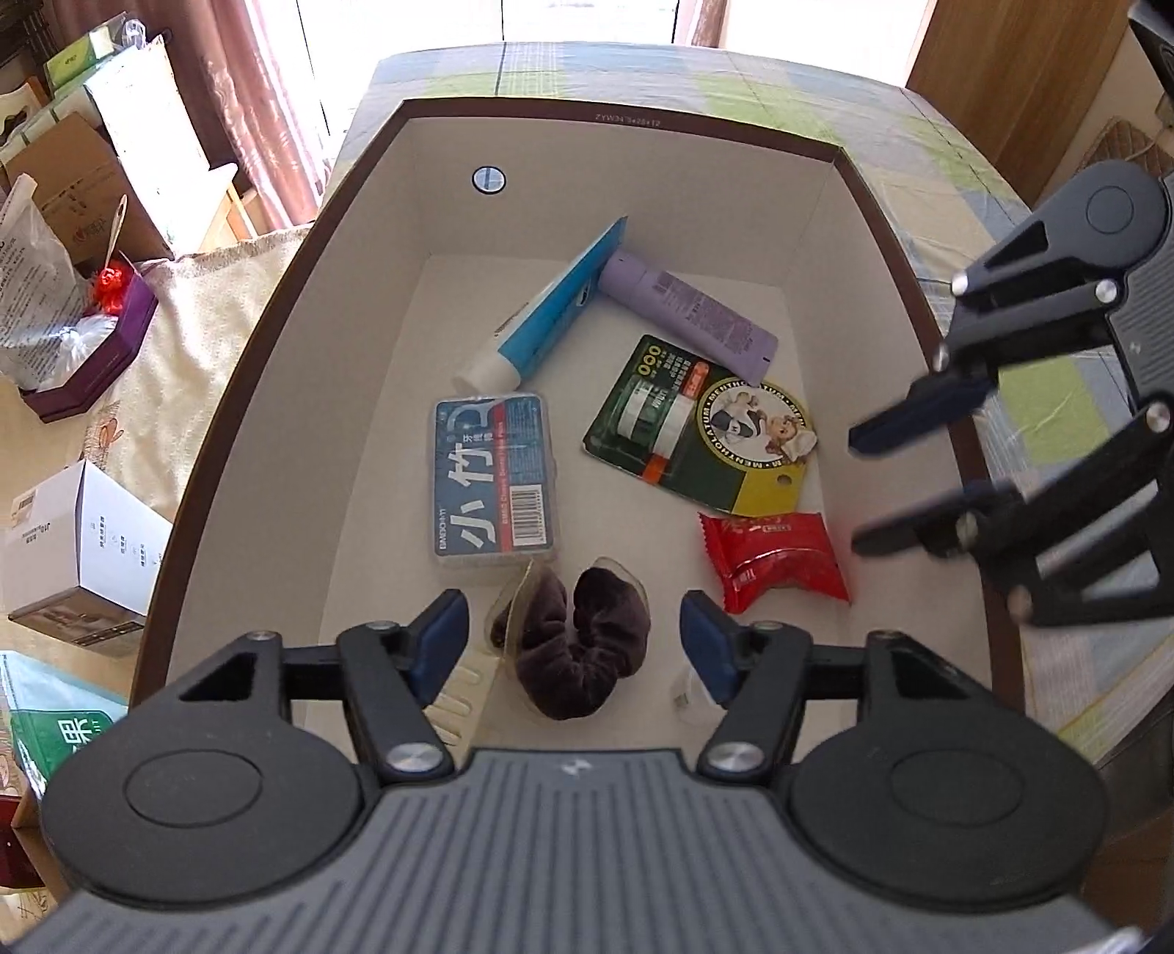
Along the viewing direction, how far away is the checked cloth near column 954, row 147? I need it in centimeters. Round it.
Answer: About 51 cm
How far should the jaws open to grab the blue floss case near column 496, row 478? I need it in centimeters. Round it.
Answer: About 5 cm
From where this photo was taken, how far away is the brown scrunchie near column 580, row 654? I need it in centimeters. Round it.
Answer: About 20 cm
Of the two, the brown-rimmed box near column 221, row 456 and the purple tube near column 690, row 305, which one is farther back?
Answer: The purple tube
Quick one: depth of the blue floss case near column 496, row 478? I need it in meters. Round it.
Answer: About 0.23 m
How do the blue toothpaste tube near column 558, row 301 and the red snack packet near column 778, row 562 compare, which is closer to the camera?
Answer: The red snack packet
